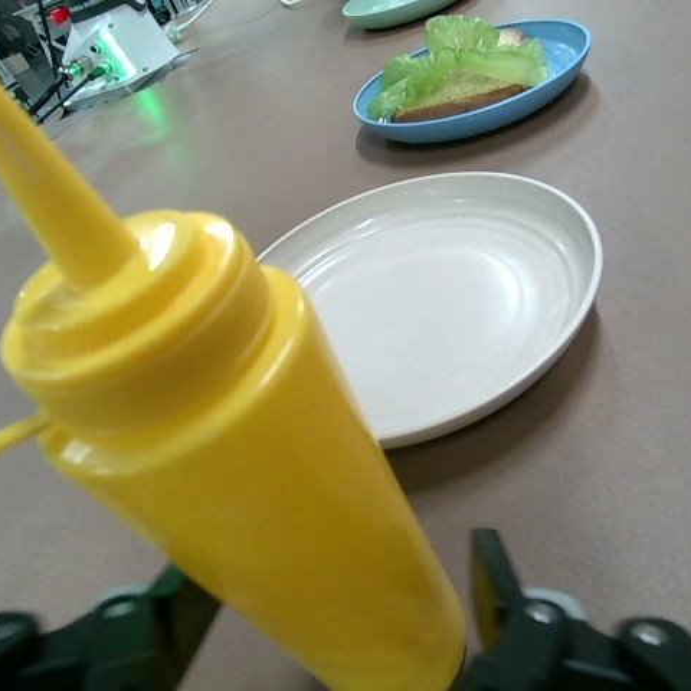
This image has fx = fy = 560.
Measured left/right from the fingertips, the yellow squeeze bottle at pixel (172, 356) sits 1.7 centimetres to the left.
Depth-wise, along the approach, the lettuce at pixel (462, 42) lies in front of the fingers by 31.7 centimetres.
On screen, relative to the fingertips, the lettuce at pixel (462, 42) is higher.
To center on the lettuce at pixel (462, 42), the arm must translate right.
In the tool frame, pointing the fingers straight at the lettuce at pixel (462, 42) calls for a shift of 7.5 centimetres to the right and 27.2 centimetres up.
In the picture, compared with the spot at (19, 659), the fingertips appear higher.
